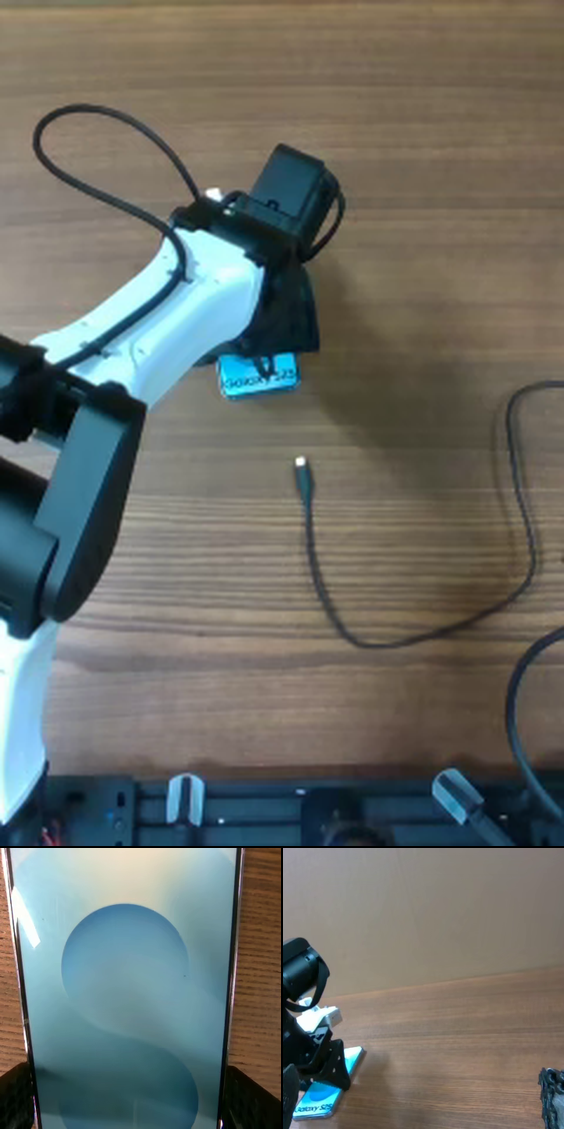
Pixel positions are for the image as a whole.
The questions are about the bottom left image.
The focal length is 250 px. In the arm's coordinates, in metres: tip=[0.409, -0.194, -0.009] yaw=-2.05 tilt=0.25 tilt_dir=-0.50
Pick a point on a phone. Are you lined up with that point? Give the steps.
Phone: pixel (125, 988)
Spot straight below the gripper: (127, 1078)
Error right in the image ~ -0.001 m
Error up in the image ~ 0.036 m
Image right, in the arm's axes = (cos(yaw), sin(yaw)) = (cos(-2.05), sin(-2.05)) = (-0.461, -0.887)
Image up, in the arm's axes = (-sin(yaw), cos(yaw)) = (0.887, -0.461)
Move = error right * image right + error up * image up = -0.001 * (-0.461, -0.887) + 0.036 * (0.887, -0.461) = (0.032, -0.016) m
Goal = tip + move = (0.409, -0.194) + (0.032, -0.016) = (0.441, -0.210) m
Length of the move = sqrt(0.032**2 + (-0.016)**2) = 0.036 m
Lined up (within 0.02 m)? 0.036 >= 0.02, so no
